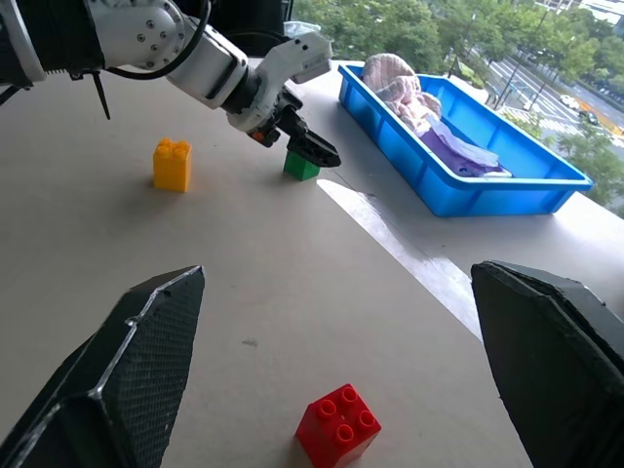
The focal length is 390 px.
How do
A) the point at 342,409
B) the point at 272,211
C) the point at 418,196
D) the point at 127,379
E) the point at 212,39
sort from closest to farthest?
the point at 127,379 < the point at 342,409 < the point at 212,39 < the point at 272,211 < the point at 418,196

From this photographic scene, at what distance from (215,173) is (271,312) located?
0.187 meters

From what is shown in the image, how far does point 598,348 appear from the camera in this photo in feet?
0.201

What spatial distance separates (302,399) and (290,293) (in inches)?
3.41

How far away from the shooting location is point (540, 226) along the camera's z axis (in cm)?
48.4

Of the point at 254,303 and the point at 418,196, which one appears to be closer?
the point at 254,303

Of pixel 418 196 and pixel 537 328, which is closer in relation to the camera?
pixel 537 328

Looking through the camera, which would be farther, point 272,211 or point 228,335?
point 272,211

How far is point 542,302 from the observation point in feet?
0.232

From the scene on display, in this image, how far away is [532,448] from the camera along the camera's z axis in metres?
0.073

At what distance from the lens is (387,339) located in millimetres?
292

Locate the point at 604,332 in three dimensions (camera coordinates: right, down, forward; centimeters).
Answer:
(4.9, 1.6, 6.3)

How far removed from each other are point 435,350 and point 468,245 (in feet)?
0.525

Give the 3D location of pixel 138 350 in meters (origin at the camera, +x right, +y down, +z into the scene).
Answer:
(-0.030, 0.020, 0.067)

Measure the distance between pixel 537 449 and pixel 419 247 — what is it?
32.7 centimetres

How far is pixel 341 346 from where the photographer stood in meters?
0.279

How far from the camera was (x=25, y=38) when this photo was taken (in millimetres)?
240

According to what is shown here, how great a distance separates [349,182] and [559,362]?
0.400 m

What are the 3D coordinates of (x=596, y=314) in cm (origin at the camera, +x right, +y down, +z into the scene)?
(5.1, 1.4, 6.7)

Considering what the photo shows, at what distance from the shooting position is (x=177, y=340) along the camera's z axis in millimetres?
84

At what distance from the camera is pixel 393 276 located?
34.9 cm

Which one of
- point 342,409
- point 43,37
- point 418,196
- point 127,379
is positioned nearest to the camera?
point 127,379

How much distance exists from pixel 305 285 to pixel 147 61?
219 millimetres
